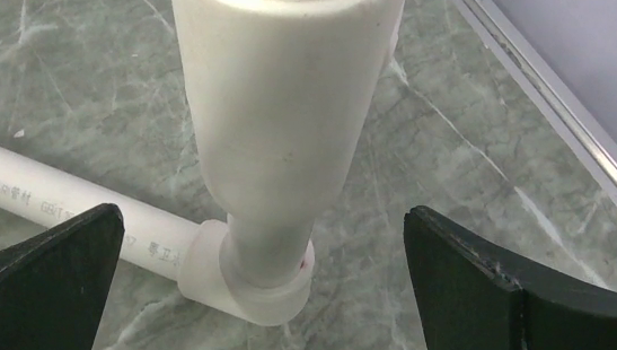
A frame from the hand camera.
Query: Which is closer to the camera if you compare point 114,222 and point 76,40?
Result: point 114,222
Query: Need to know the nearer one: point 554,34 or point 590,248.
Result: point 590,248
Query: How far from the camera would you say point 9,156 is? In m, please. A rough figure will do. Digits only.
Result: 0.21
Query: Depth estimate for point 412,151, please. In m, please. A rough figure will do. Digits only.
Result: 0.25
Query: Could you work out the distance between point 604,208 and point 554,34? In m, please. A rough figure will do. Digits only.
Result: 0.13
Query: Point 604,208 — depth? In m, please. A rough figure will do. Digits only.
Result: 0.24
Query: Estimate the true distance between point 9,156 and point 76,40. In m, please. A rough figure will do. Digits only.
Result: 0.10
